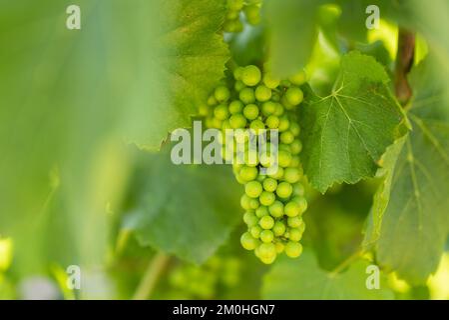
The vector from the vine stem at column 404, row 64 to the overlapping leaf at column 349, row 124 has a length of 4.6 in.
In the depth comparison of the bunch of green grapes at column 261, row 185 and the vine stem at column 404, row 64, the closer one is the bunch of green grapes.
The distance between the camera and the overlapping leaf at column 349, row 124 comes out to 26.6 in.
